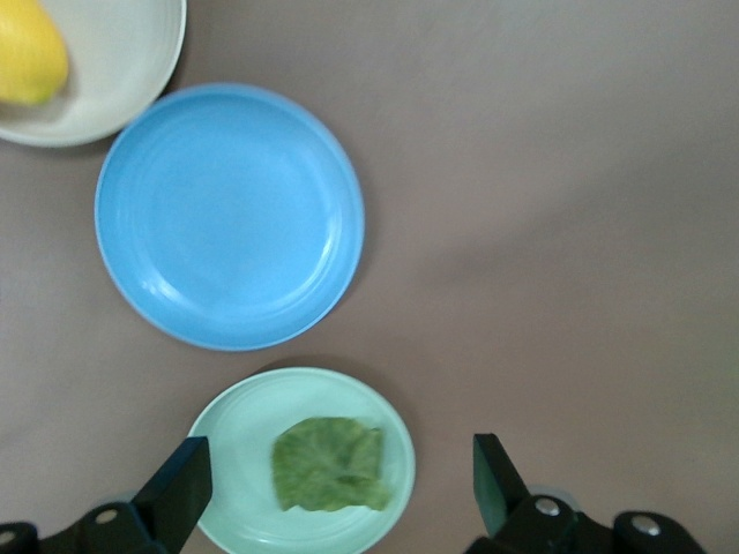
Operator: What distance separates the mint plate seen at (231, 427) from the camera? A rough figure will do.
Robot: 15 inches
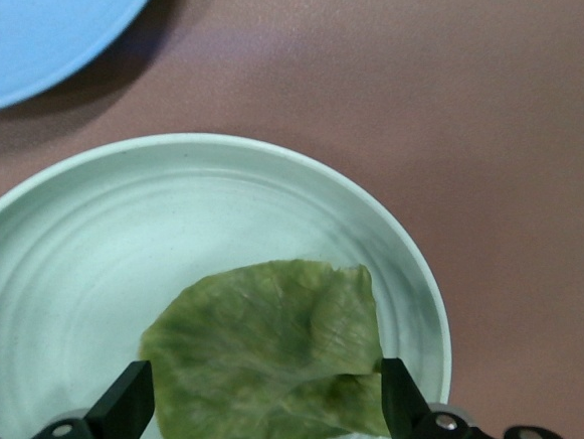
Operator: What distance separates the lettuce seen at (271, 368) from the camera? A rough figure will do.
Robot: 6 inches
